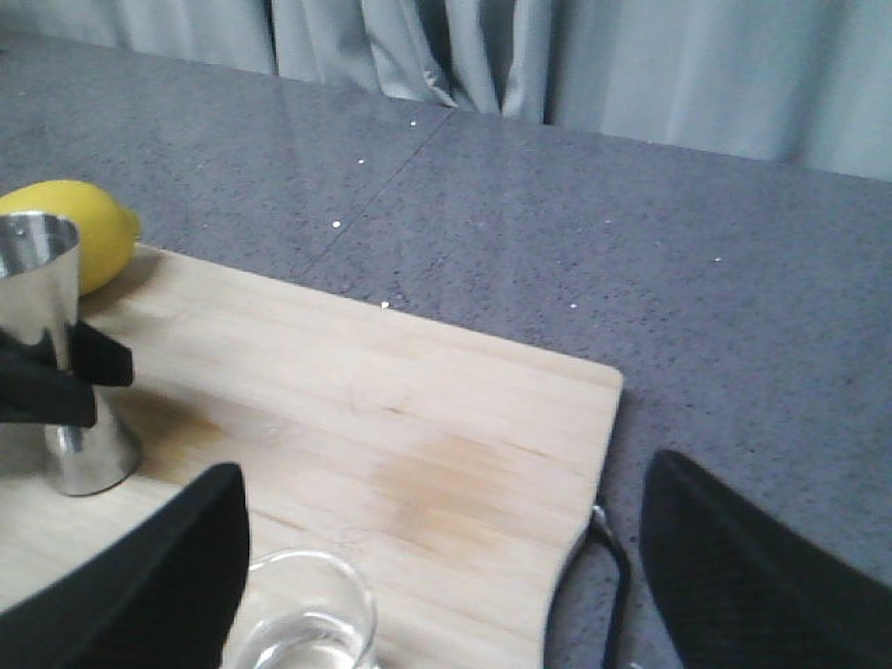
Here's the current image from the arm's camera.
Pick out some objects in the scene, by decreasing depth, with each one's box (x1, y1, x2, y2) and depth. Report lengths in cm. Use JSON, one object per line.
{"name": "yellow lemon", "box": [0, 180, 139, 295], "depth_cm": 38.3}
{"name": "wooden cutting board", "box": [0, 247, 622, 669], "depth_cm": 31.1}

